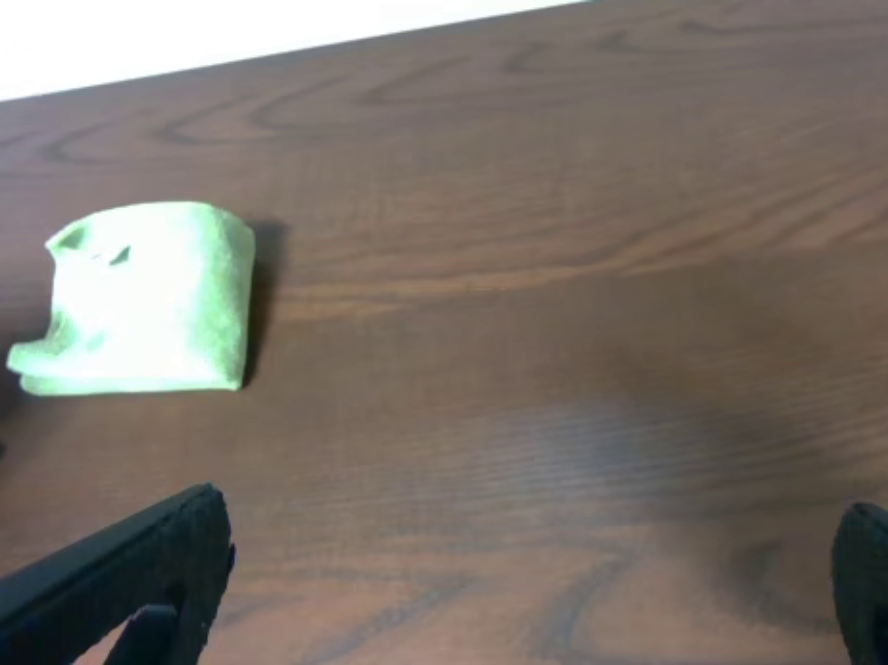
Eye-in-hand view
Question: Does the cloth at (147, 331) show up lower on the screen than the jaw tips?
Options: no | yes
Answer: no

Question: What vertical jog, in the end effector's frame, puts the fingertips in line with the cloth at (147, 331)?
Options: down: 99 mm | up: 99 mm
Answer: down: 99 mm

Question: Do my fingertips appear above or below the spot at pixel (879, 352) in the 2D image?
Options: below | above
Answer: below

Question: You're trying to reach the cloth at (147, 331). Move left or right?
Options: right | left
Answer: left

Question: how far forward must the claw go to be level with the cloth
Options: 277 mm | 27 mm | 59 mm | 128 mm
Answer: 277 mm

